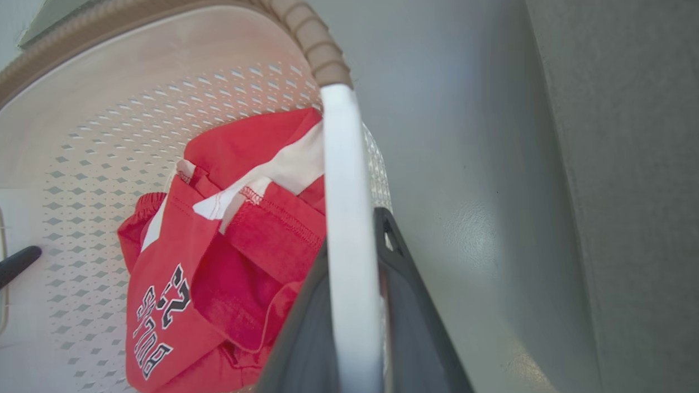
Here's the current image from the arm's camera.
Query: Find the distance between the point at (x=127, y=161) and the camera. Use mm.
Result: Approx. 236 mm
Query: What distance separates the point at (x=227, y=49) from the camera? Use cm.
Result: Approx. 14.1 cm
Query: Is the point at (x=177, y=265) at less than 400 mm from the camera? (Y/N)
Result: Y
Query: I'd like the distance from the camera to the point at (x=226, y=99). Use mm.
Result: Approx. 190 mm
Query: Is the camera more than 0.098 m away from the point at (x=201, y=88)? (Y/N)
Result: Y
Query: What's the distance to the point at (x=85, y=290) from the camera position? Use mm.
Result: Approx. 234 mm
